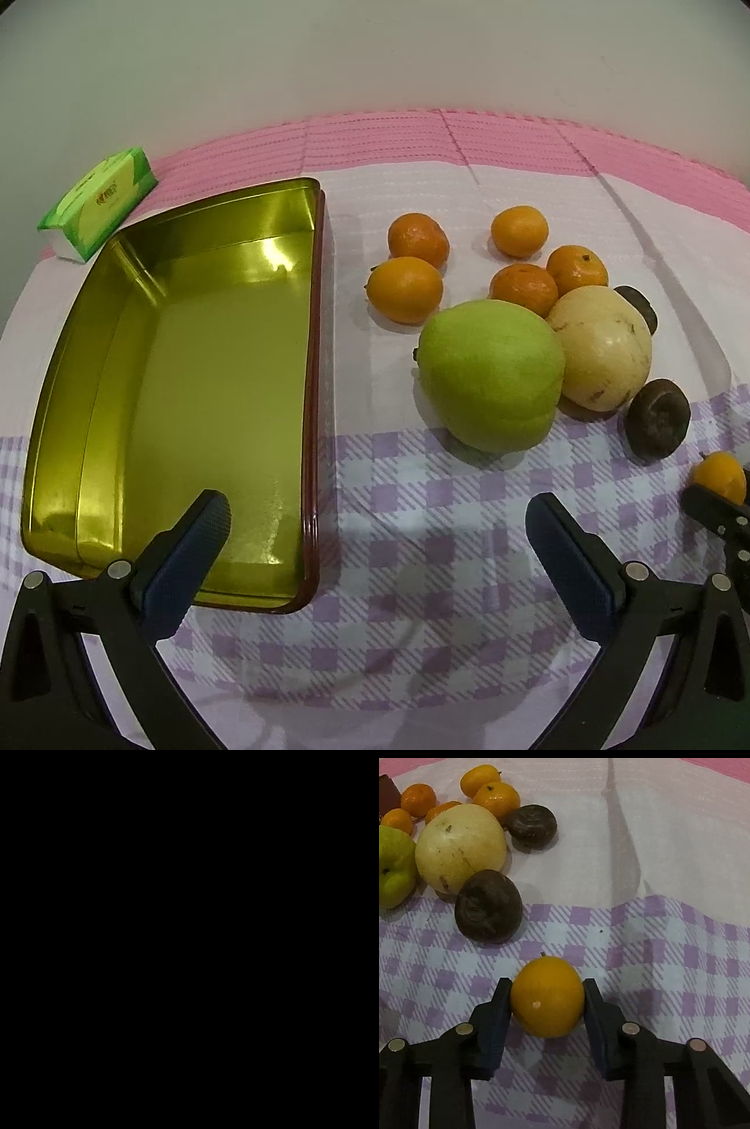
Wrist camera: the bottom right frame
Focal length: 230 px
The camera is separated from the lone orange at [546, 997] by 0.095 m.
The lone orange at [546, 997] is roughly 0.036 m across.
